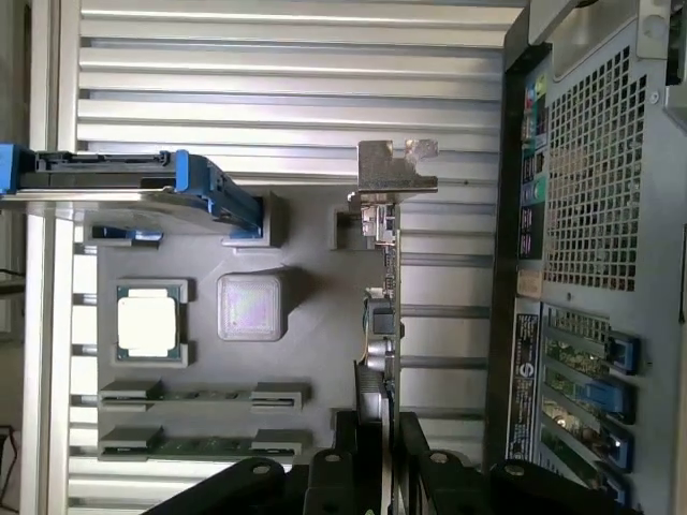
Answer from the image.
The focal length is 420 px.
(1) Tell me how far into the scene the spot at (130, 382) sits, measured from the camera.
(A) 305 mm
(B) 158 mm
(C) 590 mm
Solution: A
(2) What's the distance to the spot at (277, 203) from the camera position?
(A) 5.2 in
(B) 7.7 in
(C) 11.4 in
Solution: C
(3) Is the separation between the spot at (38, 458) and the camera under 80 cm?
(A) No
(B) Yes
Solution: B
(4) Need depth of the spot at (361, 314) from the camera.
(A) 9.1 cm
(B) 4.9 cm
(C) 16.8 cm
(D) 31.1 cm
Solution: D
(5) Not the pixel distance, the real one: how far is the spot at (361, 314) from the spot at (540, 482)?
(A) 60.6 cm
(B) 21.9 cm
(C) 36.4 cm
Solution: B
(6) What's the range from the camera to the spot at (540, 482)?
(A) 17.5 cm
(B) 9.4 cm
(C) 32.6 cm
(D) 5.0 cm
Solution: B
